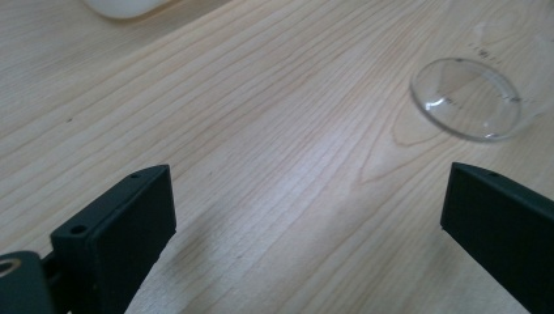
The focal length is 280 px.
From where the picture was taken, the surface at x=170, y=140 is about 13.1 centimeters away.
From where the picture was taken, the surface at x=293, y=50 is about 16.2 centimeters away.
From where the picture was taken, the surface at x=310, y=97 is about 14.5 centimeters away.
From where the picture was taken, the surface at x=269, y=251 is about 10.8 centimeters away.
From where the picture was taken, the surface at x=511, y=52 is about 16.2 centimeters away.
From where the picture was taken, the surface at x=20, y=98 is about 14.1 centimeters away.
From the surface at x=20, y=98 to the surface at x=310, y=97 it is 14.6 centimeters.
